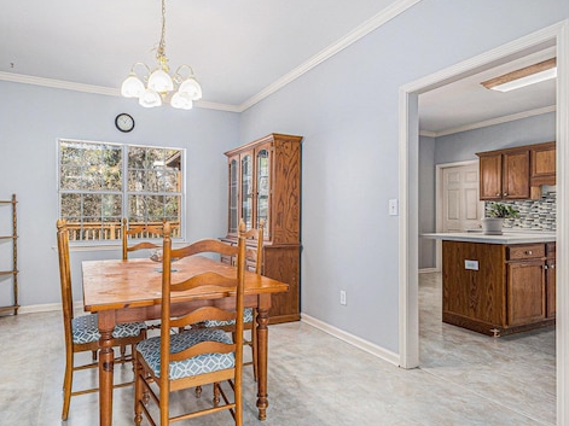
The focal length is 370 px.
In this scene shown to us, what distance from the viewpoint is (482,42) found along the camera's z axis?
2.34 meters

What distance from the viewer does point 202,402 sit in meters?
2.15

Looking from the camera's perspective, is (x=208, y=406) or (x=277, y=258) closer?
(x=208, y=406)

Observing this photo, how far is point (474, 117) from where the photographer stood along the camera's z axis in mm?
6099

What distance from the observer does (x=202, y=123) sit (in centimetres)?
509

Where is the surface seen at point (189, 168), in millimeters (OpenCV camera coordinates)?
(-1309, -603, 4982)

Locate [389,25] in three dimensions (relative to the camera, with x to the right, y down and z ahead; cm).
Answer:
(78, -142, 297)

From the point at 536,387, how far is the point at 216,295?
223cm

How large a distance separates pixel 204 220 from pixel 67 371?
3285mm

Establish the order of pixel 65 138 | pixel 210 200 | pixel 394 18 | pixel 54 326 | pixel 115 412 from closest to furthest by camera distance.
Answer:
pixel 115 412 < pixel 394 18 < pixel 54 326 < pixel 65 138 < pixel 210 200

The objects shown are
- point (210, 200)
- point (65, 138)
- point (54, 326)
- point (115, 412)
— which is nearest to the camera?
point (115, 412)

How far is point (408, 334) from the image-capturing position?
2776 millimetres

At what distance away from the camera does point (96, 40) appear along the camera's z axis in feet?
10.7

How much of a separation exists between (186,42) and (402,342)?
310 centimetres

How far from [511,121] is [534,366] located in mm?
4288

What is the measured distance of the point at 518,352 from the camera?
3194 millimetres

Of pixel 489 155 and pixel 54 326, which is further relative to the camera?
pixel 489 155

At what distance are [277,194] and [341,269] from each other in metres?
1.02

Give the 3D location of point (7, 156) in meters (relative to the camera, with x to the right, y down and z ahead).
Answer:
(-3.07, -0.63, 3.89)

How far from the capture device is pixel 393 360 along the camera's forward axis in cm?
286

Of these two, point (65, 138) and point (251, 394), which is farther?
point (65, 138)

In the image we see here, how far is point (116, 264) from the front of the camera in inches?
104

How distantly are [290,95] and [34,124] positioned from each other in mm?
2934
